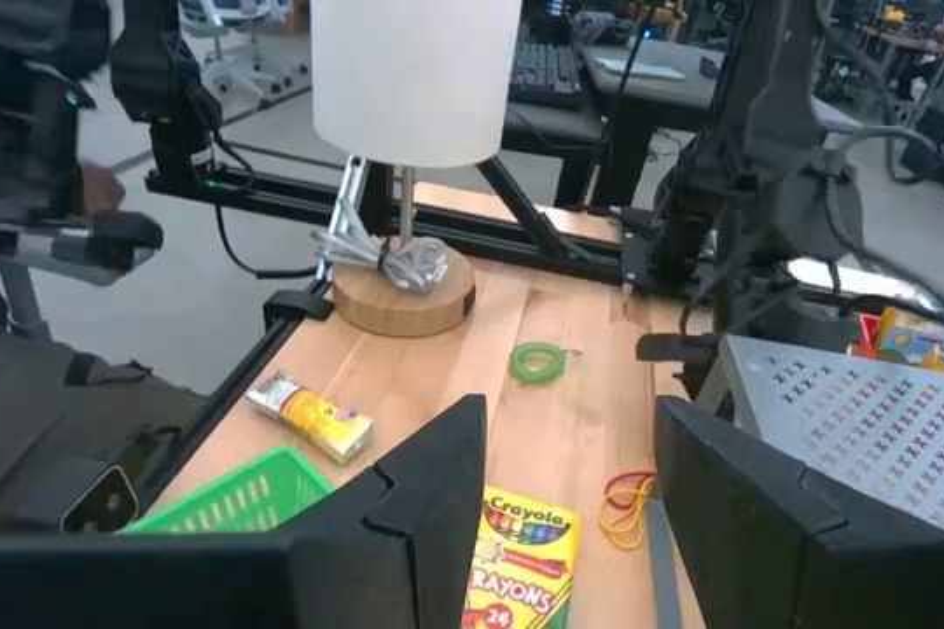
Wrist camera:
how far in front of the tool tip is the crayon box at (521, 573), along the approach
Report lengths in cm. 16.0 cm
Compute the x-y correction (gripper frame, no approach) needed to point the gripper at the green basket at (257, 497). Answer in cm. Left 17.1 cm; down 16.1 cm
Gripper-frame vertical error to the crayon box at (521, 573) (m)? Down 0.199 m
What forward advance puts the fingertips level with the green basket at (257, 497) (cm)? 18.0 cm
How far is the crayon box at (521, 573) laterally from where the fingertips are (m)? Left 0.014 m
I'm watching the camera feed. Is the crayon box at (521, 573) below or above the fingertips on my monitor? Below
